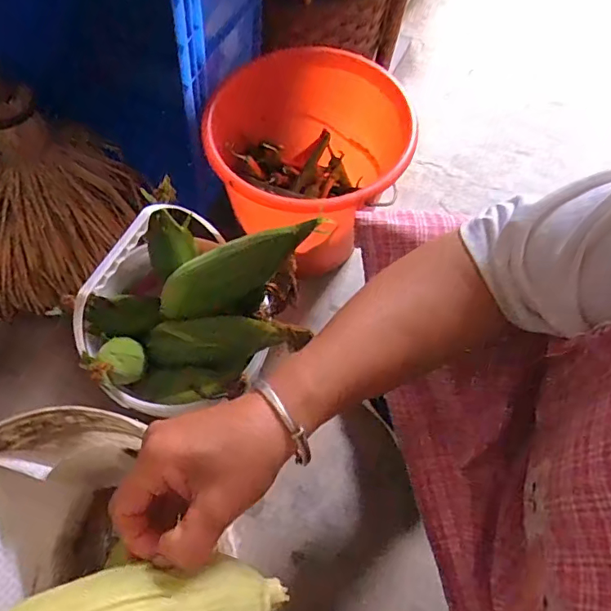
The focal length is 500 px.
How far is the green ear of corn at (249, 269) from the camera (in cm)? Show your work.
Edge pixels: (169, 275), (317, 229)
True span ≈ 18.5 cm
Span in pixels = √((317 - 169)² + (275 - 229)²) = 155 px
Distance = focal length × true span / span in pixels = 500 × 18.5 / 155 = 59.7 cm
